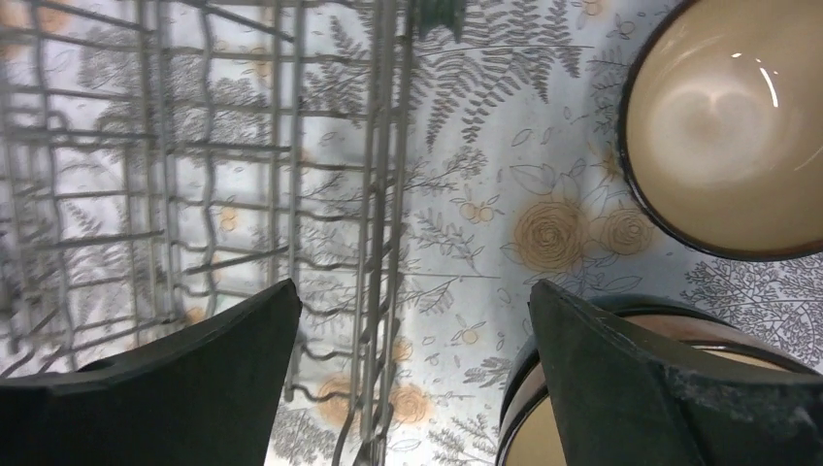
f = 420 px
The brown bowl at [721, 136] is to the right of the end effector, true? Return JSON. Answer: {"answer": true}
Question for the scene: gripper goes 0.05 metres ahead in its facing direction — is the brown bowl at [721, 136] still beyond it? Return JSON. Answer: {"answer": true}
